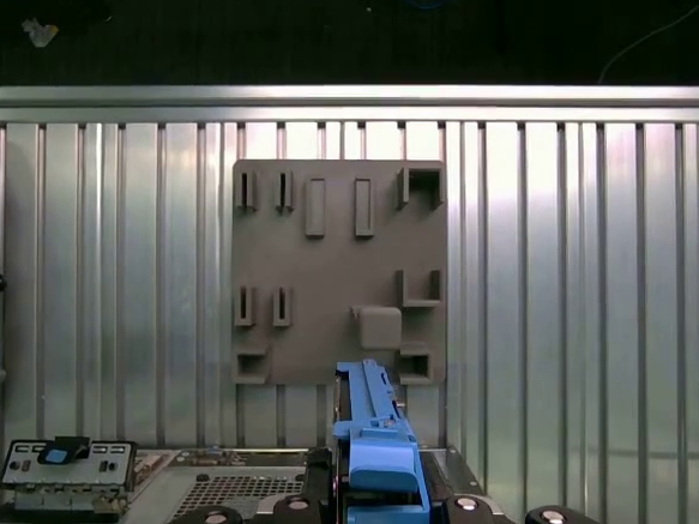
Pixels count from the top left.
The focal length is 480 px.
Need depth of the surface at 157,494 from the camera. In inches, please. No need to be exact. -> Roughly 14 in from the viewpoint.
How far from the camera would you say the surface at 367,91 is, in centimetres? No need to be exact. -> About 47 cm.
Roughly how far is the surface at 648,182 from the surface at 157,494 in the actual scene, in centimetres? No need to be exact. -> 53 cm or so.
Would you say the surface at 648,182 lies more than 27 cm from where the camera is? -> yes
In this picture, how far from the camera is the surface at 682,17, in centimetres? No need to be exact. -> Maybe 132 cm.
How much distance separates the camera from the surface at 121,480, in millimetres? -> About 323 mm.
